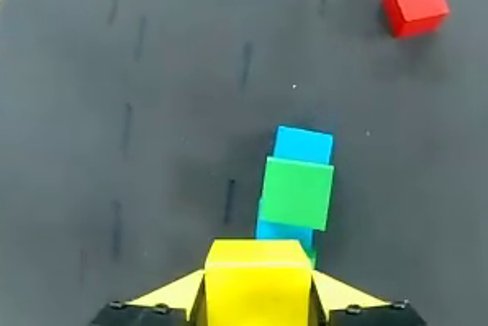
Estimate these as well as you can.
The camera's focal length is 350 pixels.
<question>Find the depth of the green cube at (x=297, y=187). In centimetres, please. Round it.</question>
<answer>15 centimetres</answer>
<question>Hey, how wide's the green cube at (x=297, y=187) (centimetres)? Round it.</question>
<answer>3 centimetres</answer>
